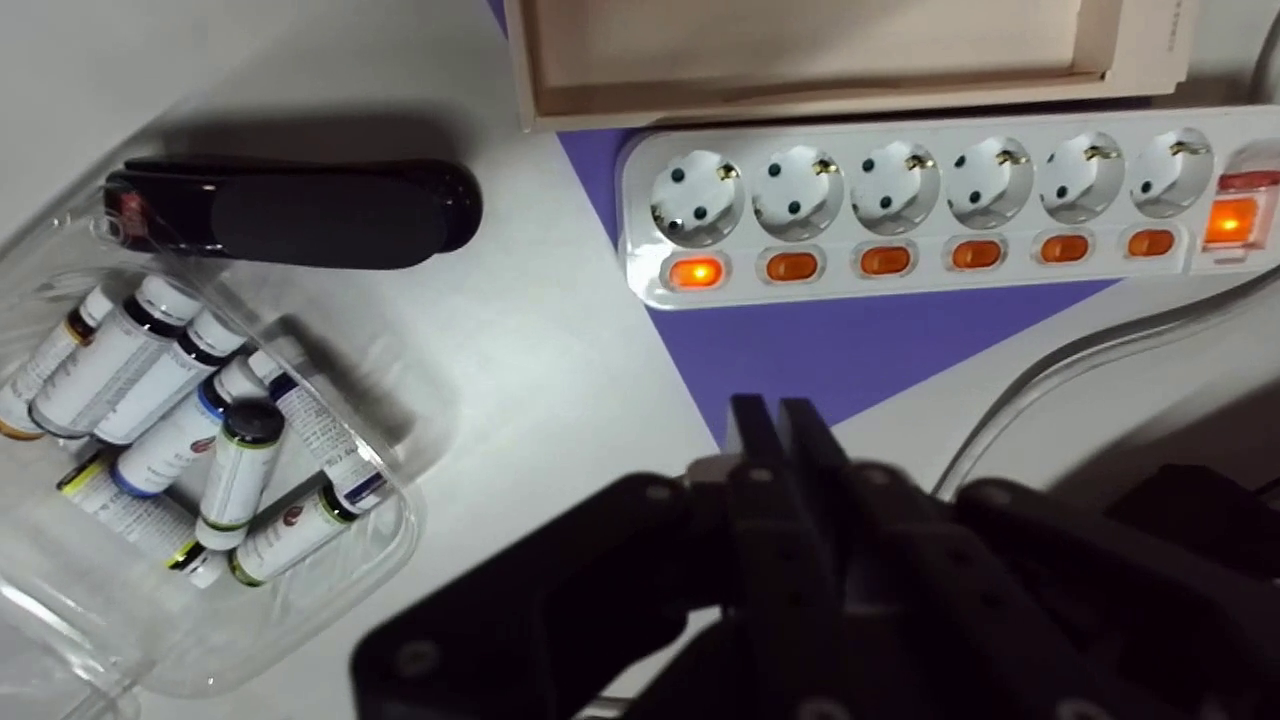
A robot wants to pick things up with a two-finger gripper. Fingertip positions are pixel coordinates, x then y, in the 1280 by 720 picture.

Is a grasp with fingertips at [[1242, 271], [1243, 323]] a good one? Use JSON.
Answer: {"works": false, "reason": "misses"}

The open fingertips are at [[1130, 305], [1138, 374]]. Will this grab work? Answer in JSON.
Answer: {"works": true}

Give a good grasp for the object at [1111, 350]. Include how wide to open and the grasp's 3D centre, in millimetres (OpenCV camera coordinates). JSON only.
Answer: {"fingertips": [[1133, 314], [1137, 365]], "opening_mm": 30, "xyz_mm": [260, -12, 389]}

